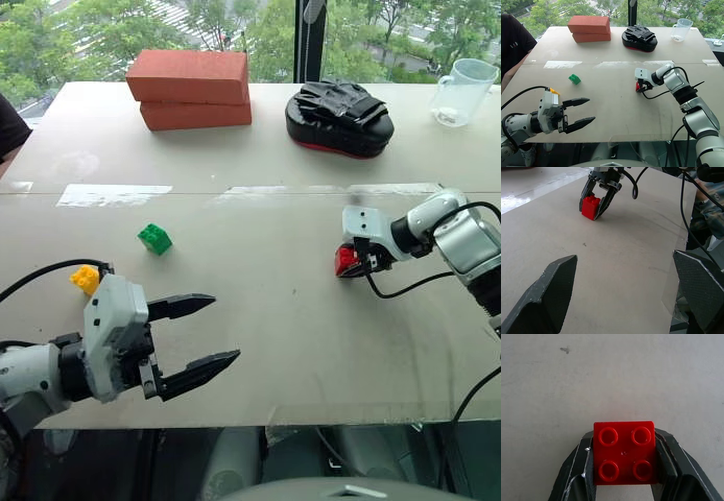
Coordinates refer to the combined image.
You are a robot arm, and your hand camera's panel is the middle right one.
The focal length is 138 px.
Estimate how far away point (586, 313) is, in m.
0.172
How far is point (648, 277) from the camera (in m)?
0.227
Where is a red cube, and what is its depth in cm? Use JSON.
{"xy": [591, 207], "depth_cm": 28.4}
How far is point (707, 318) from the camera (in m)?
0.065
